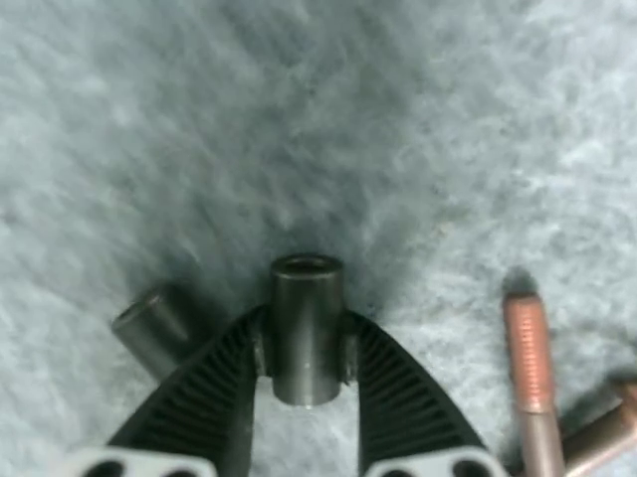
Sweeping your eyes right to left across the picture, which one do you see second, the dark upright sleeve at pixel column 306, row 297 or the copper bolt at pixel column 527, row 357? The dark upright sleeve.
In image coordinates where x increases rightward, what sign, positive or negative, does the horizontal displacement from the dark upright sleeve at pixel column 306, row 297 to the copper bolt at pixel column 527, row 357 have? Positive.
